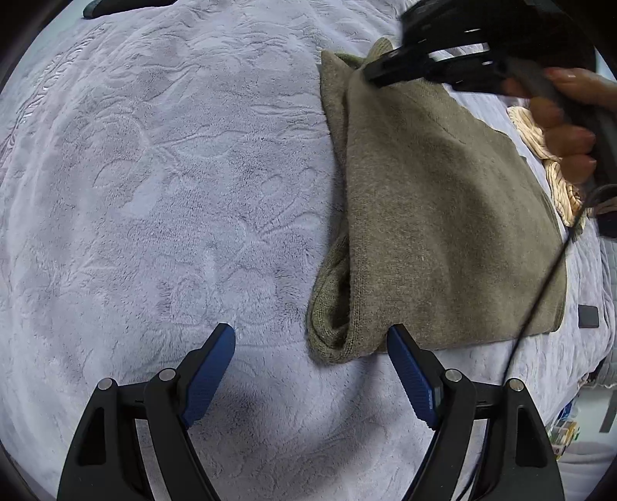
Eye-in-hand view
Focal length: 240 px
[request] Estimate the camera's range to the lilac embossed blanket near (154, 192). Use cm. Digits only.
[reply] 10.1
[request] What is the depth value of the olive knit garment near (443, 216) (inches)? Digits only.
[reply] 5.6
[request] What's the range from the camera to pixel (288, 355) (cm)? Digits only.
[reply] 10.9
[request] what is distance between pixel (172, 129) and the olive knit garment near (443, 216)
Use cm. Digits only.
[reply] 18.3
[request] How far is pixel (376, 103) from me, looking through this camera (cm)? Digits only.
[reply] 13.8
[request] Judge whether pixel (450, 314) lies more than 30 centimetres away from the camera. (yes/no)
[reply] No.
